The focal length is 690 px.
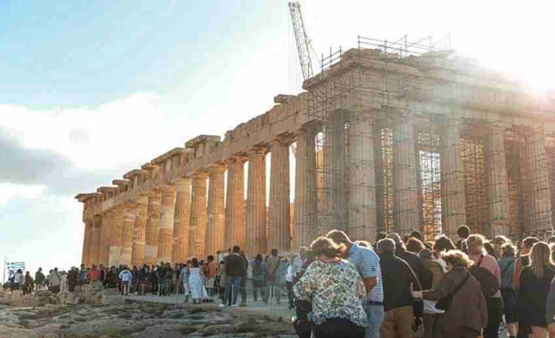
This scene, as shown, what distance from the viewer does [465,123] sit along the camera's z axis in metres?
33.2

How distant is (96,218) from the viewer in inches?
2430

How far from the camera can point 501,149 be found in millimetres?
32812

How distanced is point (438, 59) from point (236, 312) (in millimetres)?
17175

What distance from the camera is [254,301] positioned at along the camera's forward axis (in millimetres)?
24797

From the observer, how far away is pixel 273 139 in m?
35.2

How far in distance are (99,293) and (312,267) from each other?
1120 inches

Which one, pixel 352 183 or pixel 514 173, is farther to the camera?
pixel 514 173

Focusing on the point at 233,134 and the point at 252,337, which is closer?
the point at 252,337

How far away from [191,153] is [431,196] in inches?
654

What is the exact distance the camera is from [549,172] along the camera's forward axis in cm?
3756

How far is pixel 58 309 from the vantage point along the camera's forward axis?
27.8m

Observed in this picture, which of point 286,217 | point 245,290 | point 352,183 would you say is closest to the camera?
point 245,290

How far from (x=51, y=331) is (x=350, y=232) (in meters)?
14.9

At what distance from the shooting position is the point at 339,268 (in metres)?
7.41

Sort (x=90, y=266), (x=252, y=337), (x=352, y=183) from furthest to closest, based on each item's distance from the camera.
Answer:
1. (x=90, y=266)
2. (x=352, y=183)
3. (x=252, y=337)

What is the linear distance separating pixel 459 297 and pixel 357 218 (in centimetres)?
1992

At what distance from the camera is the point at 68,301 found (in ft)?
113

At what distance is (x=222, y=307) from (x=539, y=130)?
20300 mm

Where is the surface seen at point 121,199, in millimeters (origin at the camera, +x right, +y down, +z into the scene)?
(-12462, 2482, 55562)

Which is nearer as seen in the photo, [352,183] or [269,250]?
[352,183]

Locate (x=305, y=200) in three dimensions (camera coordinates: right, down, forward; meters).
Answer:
(1.30, 1.48, 32.47)

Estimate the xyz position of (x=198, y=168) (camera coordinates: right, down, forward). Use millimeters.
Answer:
(-4901, -61, 43250)
